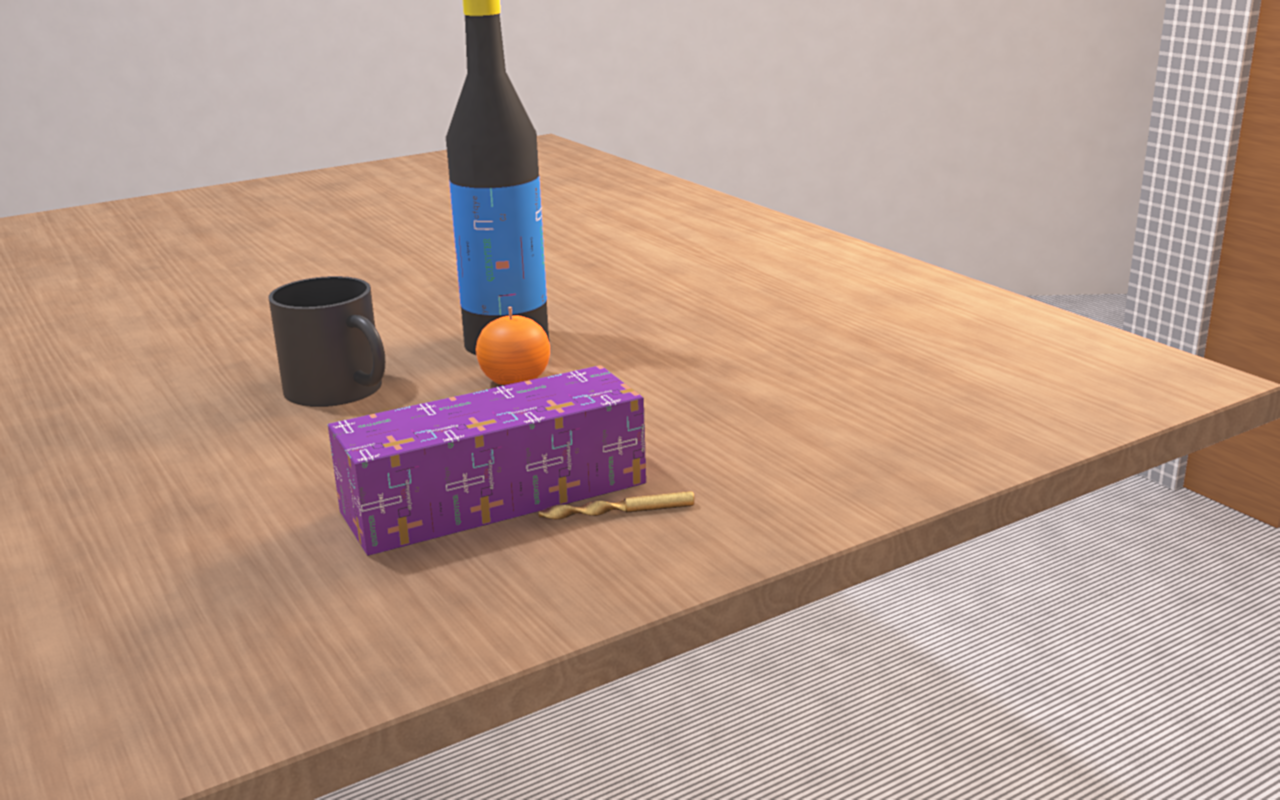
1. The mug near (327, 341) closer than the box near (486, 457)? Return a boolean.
False
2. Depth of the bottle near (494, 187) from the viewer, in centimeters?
104.3
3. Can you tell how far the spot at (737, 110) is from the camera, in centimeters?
381.9
